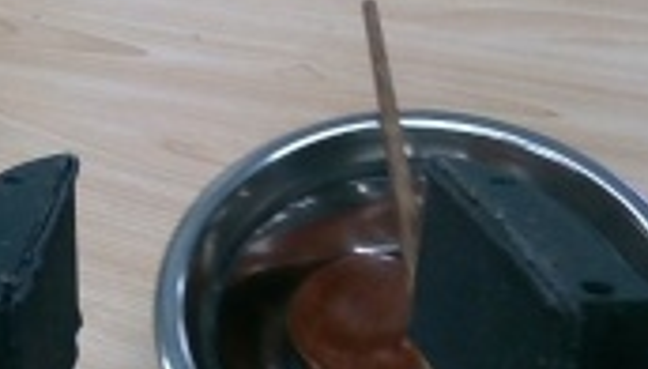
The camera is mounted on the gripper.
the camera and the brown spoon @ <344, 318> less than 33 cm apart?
yes
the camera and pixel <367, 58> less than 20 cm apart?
no
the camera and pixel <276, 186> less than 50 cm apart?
yes
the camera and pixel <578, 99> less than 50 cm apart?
yes
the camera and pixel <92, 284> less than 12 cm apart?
no
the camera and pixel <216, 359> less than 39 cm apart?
yes
